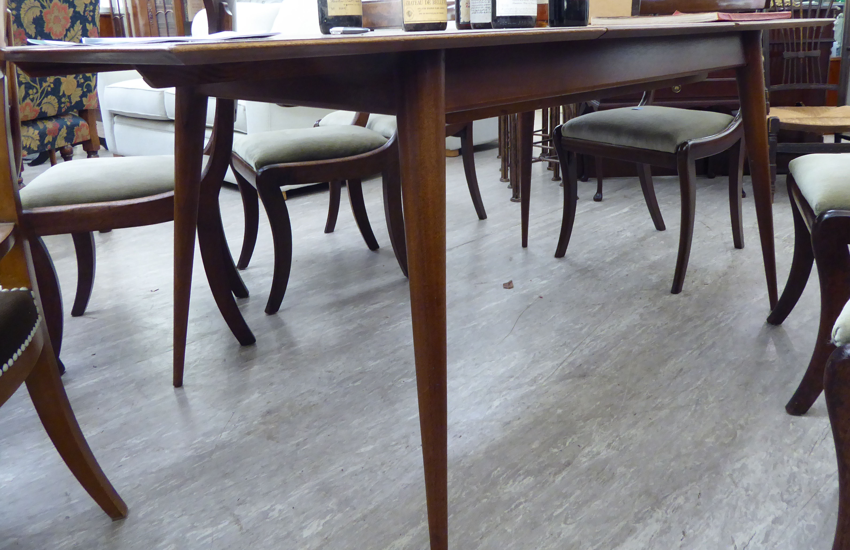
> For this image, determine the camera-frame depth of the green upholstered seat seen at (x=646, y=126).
Roughly 249.5 centimetres from the viewpoint.
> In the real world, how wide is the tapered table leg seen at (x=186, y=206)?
It's about 4.6 centimetres across.
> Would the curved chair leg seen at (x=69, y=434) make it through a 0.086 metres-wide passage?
Yes.
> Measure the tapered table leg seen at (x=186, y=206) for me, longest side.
It's 67.8 centimetres long.
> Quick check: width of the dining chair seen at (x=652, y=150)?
That'd be about 52.6 centimetres.
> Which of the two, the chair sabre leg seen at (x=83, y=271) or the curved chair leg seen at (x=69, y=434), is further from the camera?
The chair sabre leg is the farther one.
